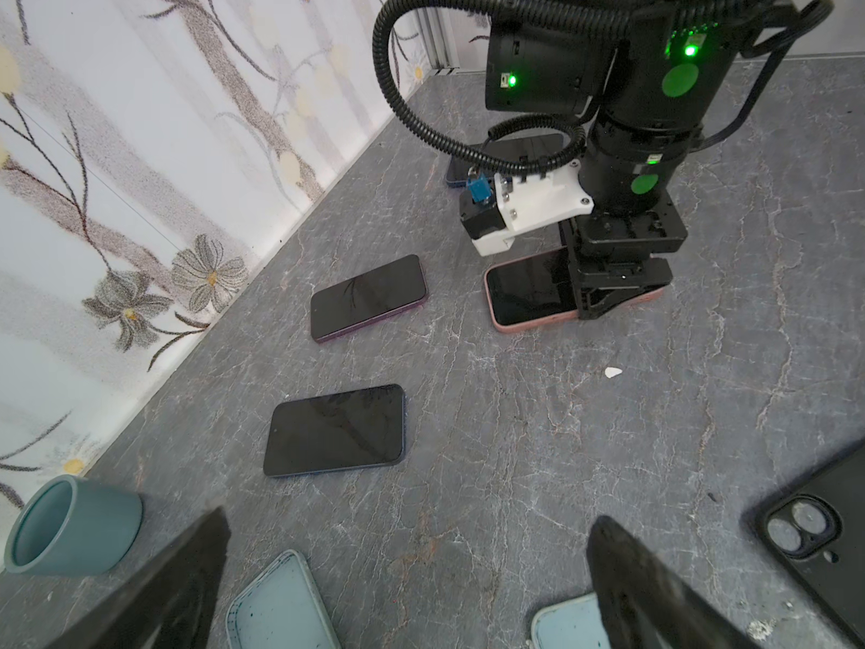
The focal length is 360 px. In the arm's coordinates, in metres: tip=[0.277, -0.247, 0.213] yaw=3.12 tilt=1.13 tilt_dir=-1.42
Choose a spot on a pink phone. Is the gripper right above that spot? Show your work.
Pink phone: pixel (530, 291)
Going straight down, the gripper lands at: (506, 577)
Gap right in the image ≈ 0.061 m
Gap up in the image ≈ 0.216 m
Image right, in the arm's axes = (cos(yaw), sin(yaw)) = (cos(3.12), sin(3.12)) = (-1.000, 0.022)
Image up, in the arm's axes = (-sin(yaw), cos(yaw)) = (-0.022, -1.000)
Move = gap right × image right + gap up × image up = 0.061 × (-1.000, 0.022) + 0.216 × (-0.022, -1.000) = (-0.066, -0.215) m
New position = tip + move = (0.277, -0.247) + (-0.066, -0.215) = (0.211, -0.462) m
Length of the move = √((-0.066)² + (-0.215)²) = 0.225 m
Lined up (within 0.02 m)? 0.225 ≥ 0.02, so no
